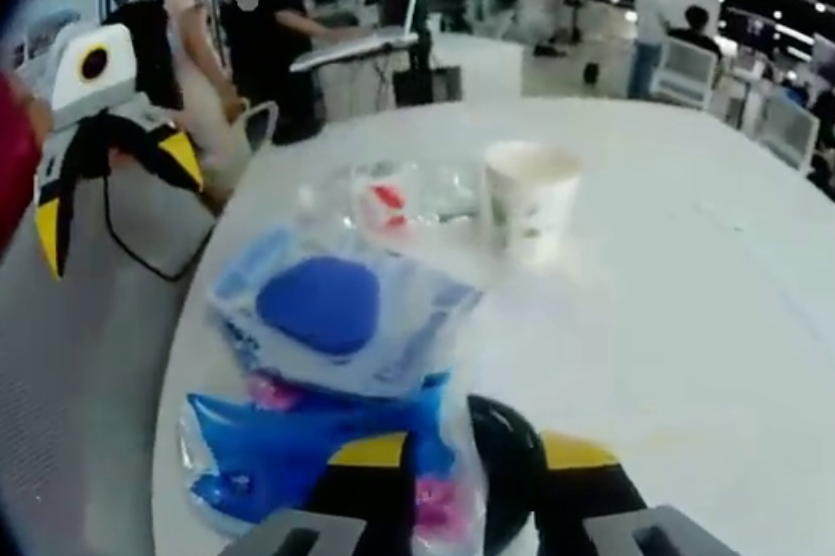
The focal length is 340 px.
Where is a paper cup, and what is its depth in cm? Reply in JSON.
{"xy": [521, 182], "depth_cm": 20.6}
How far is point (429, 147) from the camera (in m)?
0.433
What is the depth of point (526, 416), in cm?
17.5
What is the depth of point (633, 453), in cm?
15.5
